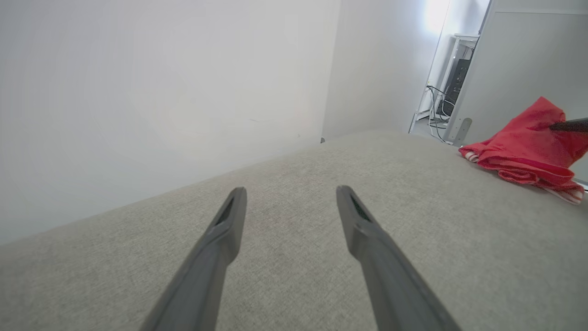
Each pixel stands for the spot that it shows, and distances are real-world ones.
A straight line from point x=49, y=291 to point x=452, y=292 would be 0.286 metres long.
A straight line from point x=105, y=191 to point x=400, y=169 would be 0.453 metres long.
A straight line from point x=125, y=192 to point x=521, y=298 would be 0.502 metres long.
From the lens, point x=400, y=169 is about 0.313 metres away.
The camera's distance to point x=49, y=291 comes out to 0.148 metres.
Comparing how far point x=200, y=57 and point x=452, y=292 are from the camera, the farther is point x=200, y=57.
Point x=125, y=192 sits 0.374 metres from the camera.
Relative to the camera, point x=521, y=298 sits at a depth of 0.153 metres.
